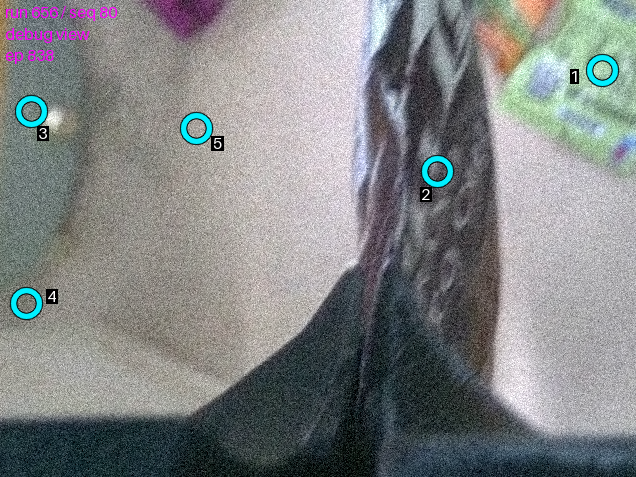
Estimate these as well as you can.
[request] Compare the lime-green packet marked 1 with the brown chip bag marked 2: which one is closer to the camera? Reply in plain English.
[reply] Of the lime-green packet marked 1 and the brown chip bag marked 2, nearest the camera position is the brown chip bag.
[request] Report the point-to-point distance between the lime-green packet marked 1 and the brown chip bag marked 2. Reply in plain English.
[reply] The distance separating the lime-green packet marked 1 and the brown chip bag marked 2 is roughly 32.4 cm.
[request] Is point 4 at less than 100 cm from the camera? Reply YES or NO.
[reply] YES
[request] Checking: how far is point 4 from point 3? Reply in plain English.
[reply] distance from point 4 to point 3 is roughly 14.4 cm
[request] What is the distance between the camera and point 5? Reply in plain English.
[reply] The distance between the lens and point 5 is 51.6 cm.
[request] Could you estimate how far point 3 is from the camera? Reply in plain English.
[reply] The estimated depth of point 3 from the camera is 46.9 cm.
